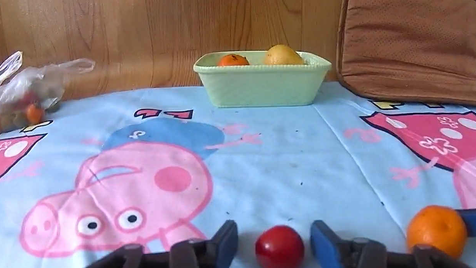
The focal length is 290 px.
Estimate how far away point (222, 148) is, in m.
0.255
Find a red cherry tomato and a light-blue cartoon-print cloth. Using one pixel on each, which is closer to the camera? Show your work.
Red cherry tomato: pixel (280, 248), depth ≈ 13.4 cm
Light-blue cartoon-print cloth: pixel (155, 168), depth ≈ 22.6 cm
Depths: 13.4 < 22.6
Answer: red cherry tomato
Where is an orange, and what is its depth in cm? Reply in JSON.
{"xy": [439, 227], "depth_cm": 13.6}
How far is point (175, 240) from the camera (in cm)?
16.0
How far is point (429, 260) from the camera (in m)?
0.080
